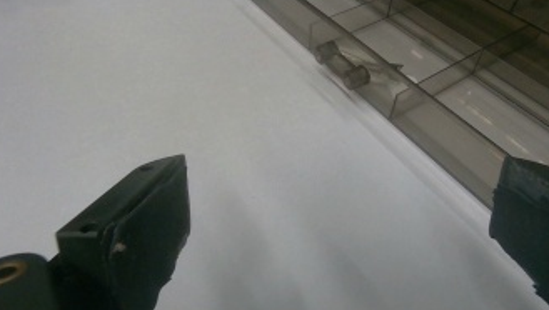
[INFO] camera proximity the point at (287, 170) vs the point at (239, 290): the point at (239, 290)
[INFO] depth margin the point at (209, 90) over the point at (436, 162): 3.5 cm
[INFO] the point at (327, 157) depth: 17.0 cm
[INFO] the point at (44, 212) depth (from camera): 15.7 cm
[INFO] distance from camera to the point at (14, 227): 15.3 cm
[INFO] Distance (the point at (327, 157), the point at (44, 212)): 12.3 cm
